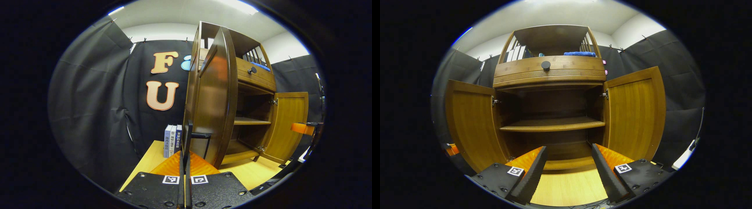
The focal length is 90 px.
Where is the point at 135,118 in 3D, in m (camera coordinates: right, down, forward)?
(-0.535, 0.159, 0.885)

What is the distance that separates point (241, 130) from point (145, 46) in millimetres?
1541

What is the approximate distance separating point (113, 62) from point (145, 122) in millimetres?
782

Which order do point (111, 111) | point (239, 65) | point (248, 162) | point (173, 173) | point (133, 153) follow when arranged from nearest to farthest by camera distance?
1. point (173, 173)
2. point (239, 65)
3. point (248, 162)
4. point (111, 111)
5. point (133, 153)

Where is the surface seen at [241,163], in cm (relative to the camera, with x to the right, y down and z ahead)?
(41.8, 49.2, 47.2)

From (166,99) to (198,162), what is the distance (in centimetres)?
81.9

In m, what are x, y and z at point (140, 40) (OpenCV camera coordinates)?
(-0.608, -1.006, 0.861)

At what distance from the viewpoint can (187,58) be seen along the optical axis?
0.87 meters

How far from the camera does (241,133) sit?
752mm

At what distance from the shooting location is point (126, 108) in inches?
32.52

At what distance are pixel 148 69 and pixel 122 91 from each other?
1.249 ft

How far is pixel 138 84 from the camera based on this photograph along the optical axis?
0.89 metres

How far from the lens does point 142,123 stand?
91.6 cm

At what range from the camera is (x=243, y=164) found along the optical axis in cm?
45.6

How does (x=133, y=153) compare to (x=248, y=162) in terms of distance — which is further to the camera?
(x=133, y=153)

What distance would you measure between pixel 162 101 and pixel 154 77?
291mm

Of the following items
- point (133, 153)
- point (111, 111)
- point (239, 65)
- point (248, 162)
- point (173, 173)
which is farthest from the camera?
point (133, 153)

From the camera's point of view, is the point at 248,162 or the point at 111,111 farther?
the point at 111,111

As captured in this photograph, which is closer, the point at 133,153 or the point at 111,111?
the point at 111,111

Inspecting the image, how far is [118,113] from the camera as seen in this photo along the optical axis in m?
0.73

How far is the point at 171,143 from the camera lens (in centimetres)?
56.7

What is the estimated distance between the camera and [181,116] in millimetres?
893

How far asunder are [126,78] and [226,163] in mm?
1215
